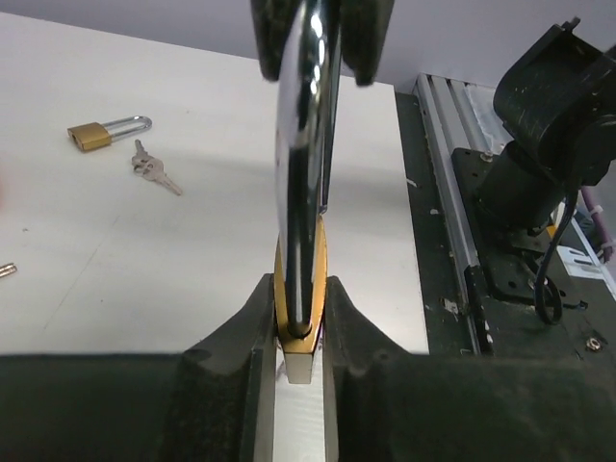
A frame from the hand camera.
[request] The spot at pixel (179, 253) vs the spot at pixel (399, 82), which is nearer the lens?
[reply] the spot at pixel (179, 253)
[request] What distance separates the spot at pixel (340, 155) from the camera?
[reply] approx. 39.2 centimeters
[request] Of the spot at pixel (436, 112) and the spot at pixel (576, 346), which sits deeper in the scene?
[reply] the spot at pixel (436, 112)
